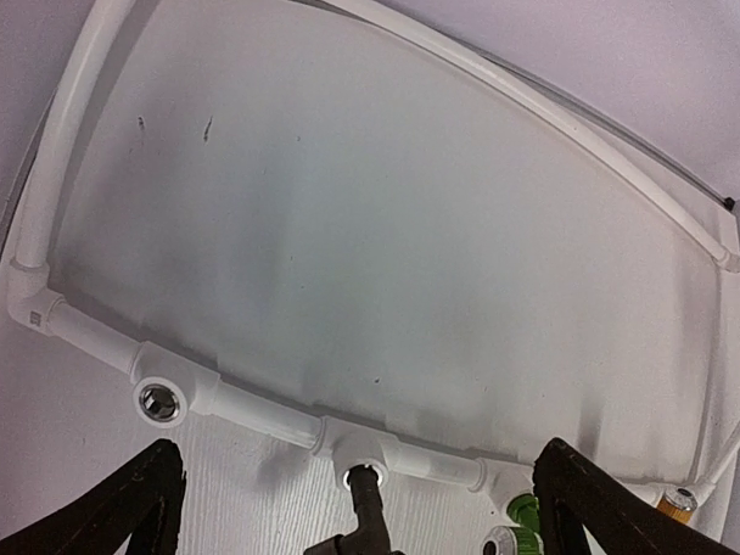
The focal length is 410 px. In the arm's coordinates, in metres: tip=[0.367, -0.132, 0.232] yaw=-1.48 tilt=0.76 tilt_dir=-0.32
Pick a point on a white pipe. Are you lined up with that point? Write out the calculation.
White pipe: pixel (264, 415)
Spot straight below the gripper: (260, 390)
Error right in the image ~ 0.000 m
Error up in the image ~ -0.017 m
Image right, in the arm's axes = (cos(yaw), sin(yaw)) = (cos(-1.48), sin(-1.48)) = (0.091, -0.996)
Image up, in the arm's axes = (-sin(yaw), cos(yaw)) = (0.996, 0.091)
Move = error right * image right + error up * image up = 0.000 * (0.091, -0.996) + (-0.017) * (0.996, 0.091) = (-0.017, -0.002) m
Target = tip + move = (0.367, -0.132) + (-0.017, -0.002) = (0.350, -0.134) m
Distance to move = sqrt((-0.017)**2 + (-0.002)**2) = 0.017 m
Lined up (within 0.02 m)? 0.017 < 0.02, so yes
